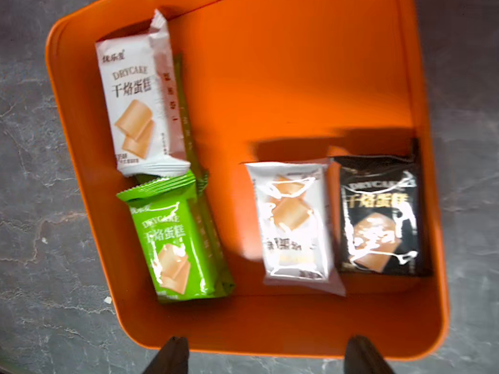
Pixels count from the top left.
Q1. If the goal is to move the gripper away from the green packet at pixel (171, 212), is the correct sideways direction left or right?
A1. right

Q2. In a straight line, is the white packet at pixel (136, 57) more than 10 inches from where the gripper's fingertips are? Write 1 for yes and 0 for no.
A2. 0

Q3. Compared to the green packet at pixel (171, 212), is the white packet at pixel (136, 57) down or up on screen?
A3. up

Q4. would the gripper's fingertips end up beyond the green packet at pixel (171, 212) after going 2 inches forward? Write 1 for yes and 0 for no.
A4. 0

